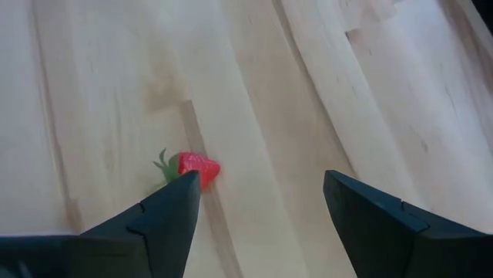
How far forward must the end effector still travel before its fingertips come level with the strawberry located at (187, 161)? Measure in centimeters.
approx. 5.2 centimeters
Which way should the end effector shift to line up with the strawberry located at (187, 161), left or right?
left
